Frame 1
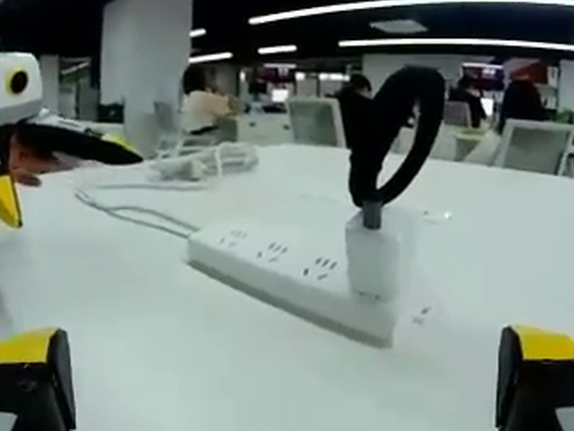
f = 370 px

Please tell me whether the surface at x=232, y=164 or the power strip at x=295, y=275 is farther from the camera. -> the surface at x=232, y=164
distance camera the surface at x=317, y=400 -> roughly 18.5 cm
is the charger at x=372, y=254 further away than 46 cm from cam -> no
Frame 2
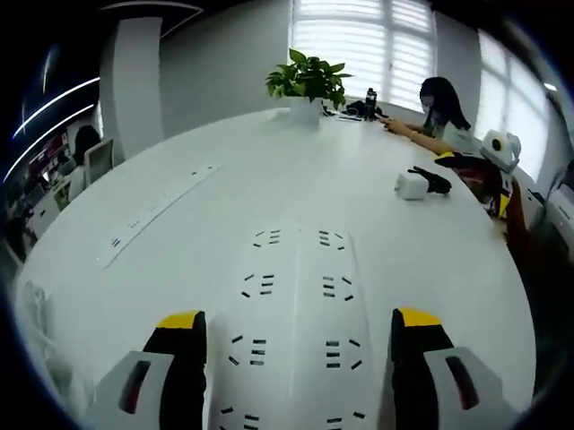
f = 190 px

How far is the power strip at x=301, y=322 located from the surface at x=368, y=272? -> roughly 9.1 cm
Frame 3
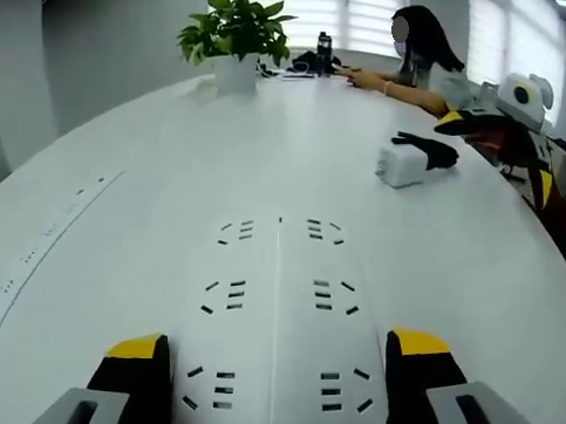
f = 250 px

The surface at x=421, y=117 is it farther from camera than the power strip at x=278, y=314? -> yes
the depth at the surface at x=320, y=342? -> roughly 8.4 cm
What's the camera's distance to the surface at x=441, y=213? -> roughly 20.6 cm
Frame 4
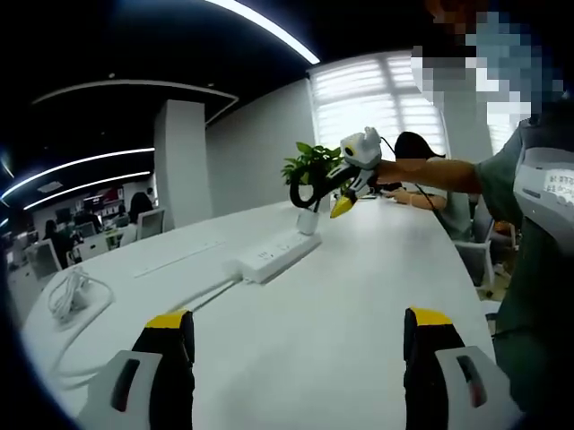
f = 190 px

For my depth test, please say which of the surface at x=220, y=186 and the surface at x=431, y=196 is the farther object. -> the surface at x=220, y=186
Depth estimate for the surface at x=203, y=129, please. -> roughly 274.5 cm
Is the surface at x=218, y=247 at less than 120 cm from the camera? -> yes
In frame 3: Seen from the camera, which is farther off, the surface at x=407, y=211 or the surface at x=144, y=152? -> the surface at x=144, y=152
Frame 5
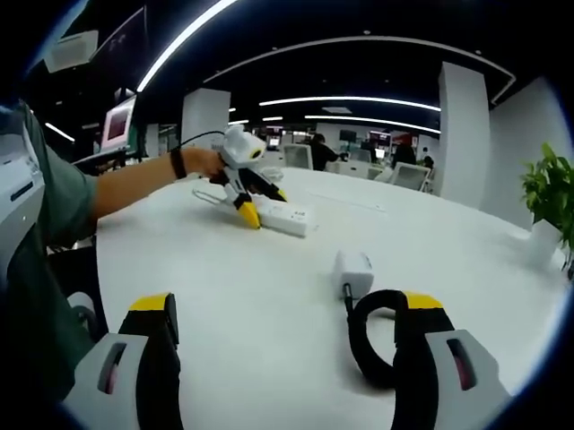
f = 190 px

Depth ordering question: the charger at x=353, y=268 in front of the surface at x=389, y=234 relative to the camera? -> yes
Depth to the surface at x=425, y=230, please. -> roughly 37.8 cm
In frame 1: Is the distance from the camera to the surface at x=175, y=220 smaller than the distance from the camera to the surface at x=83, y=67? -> yes
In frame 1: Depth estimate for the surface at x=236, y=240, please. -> roughly 32.9 cm
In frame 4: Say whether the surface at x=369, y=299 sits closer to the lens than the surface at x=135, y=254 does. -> yes
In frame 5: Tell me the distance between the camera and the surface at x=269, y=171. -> roughly 76.6 cm
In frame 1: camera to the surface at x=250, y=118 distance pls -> roughly 317.3 cm
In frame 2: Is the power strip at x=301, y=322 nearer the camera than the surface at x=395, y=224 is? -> yes
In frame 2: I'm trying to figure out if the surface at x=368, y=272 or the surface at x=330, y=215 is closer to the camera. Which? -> the surface at x=368, y=272
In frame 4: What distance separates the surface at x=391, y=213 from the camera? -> roughly 65.1 cm
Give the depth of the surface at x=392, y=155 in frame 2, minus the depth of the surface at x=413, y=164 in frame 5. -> -109.5 cm
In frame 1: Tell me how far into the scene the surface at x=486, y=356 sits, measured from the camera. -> roughly 20.7 cm
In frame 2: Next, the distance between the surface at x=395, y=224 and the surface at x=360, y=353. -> roughly 17.0 cm
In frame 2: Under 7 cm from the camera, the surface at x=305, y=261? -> no
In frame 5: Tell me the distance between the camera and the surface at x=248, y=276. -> roughly 22.2 cm
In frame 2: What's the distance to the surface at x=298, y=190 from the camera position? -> roughly 27.0 cm
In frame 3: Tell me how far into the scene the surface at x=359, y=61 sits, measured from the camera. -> roughly 182.7 cm
